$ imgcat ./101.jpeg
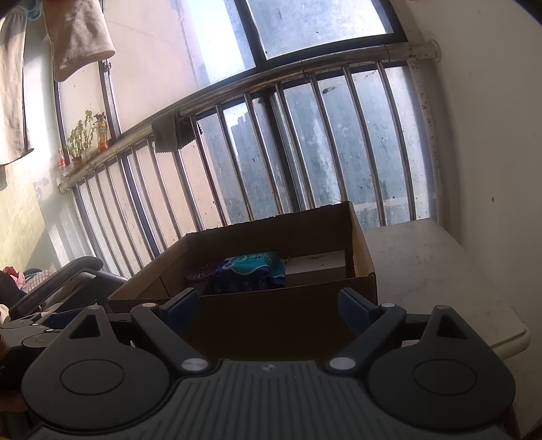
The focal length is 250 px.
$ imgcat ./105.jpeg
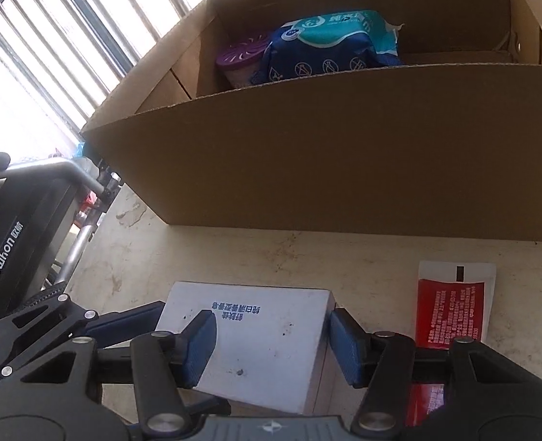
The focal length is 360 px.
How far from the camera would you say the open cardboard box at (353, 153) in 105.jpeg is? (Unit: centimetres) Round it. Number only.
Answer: 16
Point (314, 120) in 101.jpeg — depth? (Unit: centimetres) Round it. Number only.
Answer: 84
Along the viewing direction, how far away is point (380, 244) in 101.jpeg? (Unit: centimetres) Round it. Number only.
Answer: 45
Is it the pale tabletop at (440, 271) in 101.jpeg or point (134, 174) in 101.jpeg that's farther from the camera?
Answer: point (134, 174) in 101.jpeg
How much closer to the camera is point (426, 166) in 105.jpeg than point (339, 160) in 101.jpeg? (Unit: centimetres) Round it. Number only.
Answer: 66
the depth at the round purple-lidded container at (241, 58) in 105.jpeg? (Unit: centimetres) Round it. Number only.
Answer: 31
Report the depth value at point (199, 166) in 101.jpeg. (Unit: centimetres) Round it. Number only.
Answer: 98
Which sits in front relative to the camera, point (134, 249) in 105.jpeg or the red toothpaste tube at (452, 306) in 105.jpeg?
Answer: red toothpaste tube at (452, 306) in 105.jpeg
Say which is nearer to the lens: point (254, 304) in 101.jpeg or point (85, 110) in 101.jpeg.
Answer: point (254, 304) in 101.jpeg
